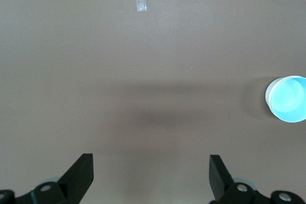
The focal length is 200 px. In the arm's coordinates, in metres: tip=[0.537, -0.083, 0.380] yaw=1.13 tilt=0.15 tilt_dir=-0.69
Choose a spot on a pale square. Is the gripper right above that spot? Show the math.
Pale square: at (141, 5)
Where the gripper would land: (165, 73)
Offset right in the picture ≈ -0.059 m
Offset up in the picture ≈ 0.180 m
Picture right, in the arm's axes = (cos(yaw), sin(yaw)) = (cos(1.13), sin(1.13)) = (0.427, 0.904)
Picture up, in the arm's axes = (-sin(yaw), cos(yaw)) = (-0.904, 0.427)
Move = offset right * picture right + offset up * picture up = -0.059 * (0.427, 0.904) + 0.180 * (-0.904, 0.427) = (-0.188, 0.024) m
Target = tip + move = (0.537, -0.083) + (-0.188, 0.024) = (0.349, -0.059) m
Length of the move = sqrt((-0.188)^2 + 0.024^2) = 0.190 m
Lined up (within 0.02 m)? 0.190 >= 0.02, so no
